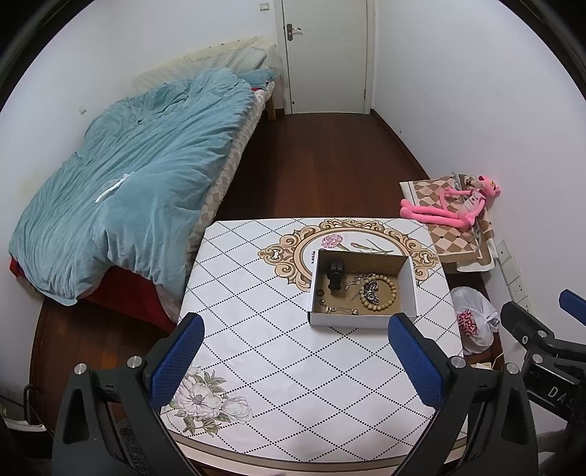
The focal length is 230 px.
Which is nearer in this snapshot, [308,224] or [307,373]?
[307,373]

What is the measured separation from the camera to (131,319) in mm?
862

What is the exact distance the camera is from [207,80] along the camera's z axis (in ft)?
3.957

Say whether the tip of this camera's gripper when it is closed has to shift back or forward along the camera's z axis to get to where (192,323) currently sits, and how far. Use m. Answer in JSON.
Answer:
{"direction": "back", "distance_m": 0.033}

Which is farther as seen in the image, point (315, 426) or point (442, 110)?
point (442, 110)

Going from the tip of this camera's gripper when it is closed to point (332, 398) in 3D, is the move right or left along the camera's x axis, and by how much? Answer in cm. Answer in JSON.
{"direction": "right", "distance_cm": 6.1}

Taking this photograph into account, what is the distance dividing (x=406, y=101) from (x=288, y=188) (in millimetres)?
1138

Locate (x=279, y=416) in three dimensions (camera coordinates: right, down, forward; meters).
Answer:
(-0.024, 0.271, 0.288)

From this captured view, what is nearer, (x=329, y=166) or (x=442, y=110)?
(x=442, y=110)

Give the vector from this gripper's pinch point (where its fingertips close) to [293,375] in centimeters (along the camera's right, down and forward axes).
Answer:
(-0.1, 17.7, 20.1)

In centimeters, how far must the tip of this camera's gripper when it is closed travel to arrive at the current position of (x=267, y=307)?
29.5

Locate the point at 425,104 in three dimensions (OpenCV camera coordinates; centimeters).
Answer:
(83.3, -92.2, 103.0)

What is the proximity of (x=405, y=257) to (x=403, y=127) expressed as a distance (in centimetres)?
157.8

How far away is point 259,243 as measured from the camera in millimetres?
504

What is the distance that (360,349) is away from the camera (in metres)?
0.351

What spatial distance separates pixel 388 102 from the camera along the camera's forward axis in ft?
5.170

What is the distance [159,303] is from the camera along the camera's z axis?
1.614 ft

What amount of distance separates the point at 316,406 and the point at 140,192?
553 mm

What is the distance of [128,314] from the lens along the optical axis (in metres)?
0.586

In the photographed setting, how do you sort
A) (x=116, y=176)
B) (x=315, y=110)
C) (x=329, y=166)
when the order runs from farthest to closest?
(x=315, y=110) → (x=329, y=166) → (x=116, y=176)

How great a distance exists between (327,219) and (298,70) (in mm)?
2029

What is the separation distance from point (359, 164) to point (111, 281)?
5.022 feet

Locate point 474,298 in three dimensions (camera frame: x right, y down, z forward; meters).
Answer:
(0.714, 0.197, 0.663)

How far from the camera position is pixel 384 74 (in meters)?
1.453

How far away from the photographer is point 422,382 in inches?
2.73

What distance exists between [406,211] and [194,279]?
0.793 meters

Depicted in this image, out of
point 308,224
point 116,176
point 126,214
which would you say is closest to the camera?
point 126,214
